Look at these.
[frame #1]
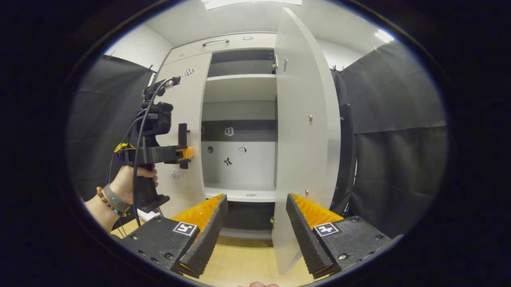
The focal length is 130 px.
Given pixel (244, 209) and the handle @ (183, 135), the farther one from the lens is pixel (244, 209).
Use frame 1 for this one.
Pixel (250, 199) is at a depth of thirty-nine centimetres.
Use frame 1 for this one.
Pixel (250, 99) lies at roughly fifty-eight centimetres from the camera.
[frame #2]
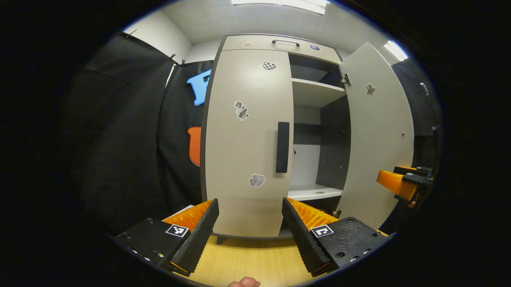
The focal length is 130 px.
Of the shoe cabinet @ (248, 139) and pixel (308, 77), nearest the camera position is the shoe cabinet @ (248, 139).
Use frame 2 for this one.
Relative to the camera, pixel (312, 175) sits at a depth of sixty-five centimetres.
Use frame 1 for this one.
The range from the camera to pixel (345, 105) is twelve centimetres.
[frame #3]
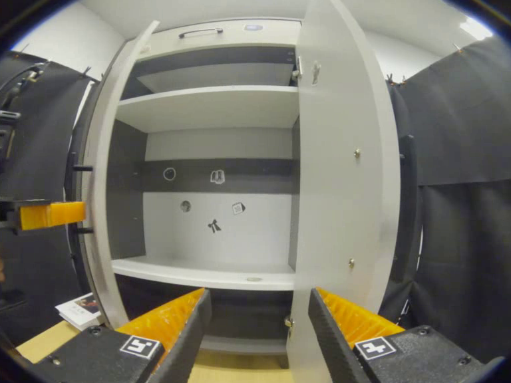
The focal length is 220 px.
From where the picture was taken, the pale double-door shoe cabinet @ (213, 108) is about forty-nine centimetres away.
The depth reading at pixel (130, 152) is fifty-seven centimetres.
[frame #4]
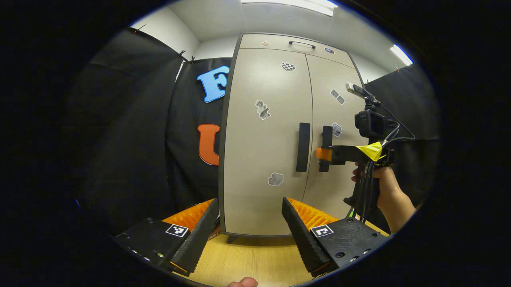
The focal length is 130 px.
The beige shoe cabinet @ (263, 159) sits thirty-five centimetres from the camera.
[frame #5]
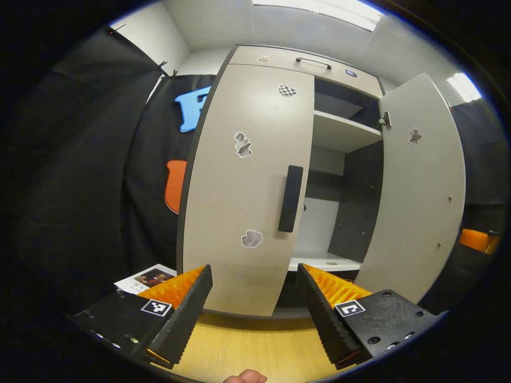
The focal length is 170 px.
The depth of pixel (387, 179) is thirty-five centimetres.
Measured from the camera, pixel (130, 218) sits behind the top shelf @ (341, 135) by twenty-five centimetres.
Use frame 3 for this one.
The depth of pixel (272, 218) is sixty-four centimetres.
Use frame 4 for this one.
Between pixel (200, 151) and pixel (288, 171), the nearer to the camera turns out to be pixel (288, 171).
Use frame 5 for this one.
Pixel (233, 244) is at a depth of thirty-five centimetres.
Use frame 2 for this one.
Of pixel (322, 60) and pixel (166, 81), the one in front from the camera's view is pixel (322, 60).
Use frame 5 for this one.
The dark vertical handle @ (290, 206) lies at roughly thirty-one centimetres from the camera.
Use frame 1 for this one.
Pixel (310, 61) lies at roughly ten centimetres from the camera.
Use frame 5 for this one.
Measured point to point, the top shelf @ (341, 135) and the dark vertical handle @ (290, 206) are thirty-four centimetres apart.
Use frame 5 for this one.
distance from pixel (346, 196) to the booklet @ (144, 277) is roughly ninety-four centimetres
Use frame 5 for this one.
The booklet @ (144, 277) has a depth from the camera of fifty-four centimetres.
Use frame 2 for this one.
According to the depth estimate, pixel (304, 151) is sixty-four centimetres from the camera.
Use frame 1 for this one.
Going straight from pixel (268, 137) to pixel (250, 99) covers twenty-three centimetres.
